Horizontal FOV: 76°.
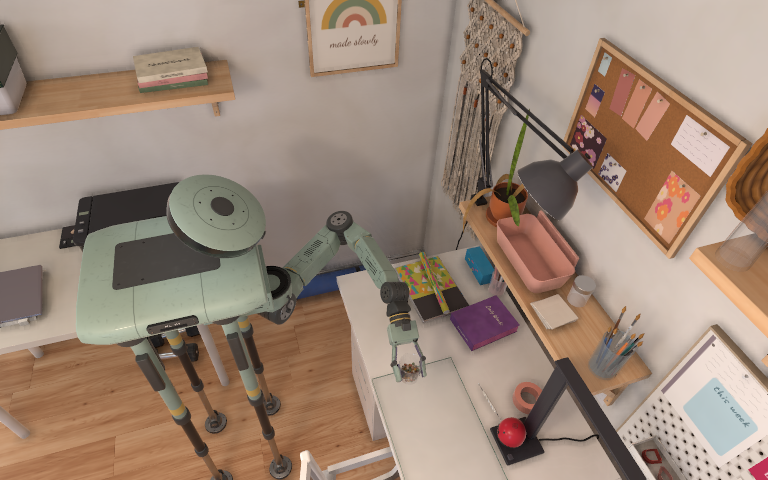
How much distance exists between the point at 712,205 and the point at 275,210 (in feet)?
6.056

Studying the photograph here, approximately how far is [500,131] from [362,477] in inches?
61.50

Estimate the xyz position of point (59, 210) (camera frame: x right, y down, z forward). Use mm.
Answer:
(-1355, -123, 2055)

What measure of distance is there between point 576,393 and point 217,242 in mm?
941

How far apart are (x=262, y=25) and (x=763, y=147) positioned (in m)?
1.569

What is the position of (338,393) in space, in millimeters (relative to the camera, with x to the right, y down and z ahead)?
(-223, 751, 2409)

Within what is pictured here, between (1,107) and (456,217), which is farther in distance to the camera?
(456,217)

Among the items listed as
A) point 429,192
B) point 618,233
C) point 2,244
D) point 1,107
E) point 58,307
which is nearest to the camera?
point 618,233

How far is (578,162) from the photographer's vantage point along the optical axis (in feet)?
3.742

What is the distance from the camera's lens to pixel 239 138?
207.9 centimetres

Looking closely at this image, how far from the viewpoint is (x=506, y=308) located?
1.833 meters

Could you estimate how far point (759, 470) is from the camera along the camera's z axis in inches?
40.66

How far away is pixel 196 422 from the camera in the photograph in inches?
90.00

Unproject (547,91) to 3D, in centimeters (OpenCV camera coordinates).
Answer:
(49.9, -45.3, 150.2)

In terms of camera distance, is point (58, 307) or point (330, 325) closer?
point (58, 307)

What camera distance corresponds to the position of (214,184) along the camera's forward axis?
1.288 meters

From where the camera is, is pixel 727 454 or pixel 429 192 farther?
pixel 429 192

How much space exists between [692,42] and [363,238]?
1026mm

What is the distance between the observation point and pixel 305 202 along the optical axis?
2440 millimetres

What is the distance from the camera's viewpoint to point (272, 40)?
6.019 feet

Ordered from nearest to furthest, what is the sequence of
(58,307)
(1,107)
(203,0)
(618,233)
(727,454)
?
(727,454) → (618,233) → (1,107) → (203,0) → (58,307)

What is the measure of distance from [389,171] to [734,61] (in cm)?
166.2

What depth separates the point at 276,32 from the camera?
5.966ft
